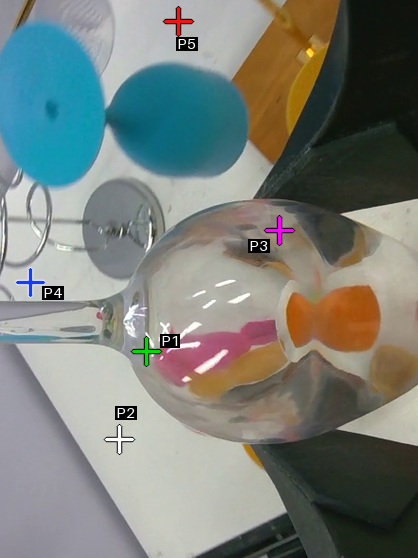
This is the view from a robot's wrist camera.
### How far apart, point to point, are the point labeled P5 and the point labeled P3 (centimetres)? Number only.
54.7

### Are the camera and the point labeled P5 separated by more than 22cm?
Yep.

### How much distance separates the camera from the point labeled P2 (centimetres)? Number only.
68.0

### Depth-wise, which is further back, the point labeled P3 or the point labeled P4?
point labeled P4

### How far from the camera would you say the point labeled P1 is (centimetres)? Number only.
9.1

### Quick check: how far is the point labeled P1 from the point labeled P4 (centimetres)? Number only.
73.5

